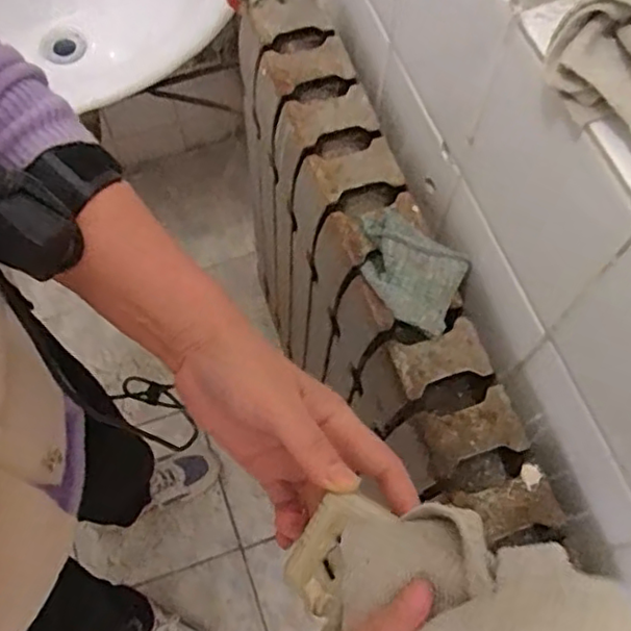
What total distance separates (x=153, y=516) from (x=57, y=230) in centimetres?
108.9

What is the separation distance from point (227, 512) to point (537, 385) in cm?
93.4

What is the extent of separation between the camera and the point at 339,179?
0.593 meters

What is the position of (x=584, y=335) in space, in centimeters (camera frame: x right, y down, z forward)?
(18.2, 1.5, 44.1)

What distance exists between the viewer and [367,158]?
0.609 metres

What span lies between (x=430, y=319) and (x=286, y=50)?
0.322m

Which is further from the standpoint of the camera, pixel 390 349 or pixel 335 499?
pixel 390 349

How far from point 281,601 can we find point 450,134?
984 mm

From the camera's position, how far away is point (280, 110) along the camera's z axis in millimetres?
639

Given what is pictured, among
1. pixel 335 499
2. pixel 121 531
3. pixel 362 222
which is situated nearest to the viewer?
pixel 335 499

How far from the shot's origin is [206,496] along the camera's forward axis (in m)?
1.320

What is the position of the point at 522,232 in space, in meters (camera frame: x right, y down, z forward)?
(0.149, -0.059, 0.475)

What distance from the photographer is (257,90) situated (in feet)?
2.266

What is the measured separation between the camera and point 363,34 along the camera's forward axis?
0.659m

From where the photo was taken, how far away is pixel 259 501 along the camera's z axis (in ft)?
4.348

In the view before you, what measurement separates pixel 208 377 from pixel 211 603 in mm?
1047

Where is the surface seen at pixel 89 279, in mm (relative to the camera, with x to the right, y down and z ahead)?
(-126, -19, 363)

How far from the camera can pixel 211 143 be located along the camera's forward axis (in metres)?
1.708

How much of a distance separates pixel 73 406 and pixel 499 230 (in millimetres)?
346

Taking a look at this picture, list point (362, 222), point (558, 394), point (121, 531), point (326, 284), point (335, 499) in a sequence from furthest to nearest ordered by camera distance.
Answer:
point (121, 531)
point (326, 284)
point (362, 222)
point (558, 394)
point (335, 499)

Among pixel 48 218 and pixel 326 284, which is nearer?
pixel 48 218

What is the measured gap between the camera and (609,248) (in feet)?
1.255

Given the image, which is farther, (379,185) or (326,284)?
(326,284)
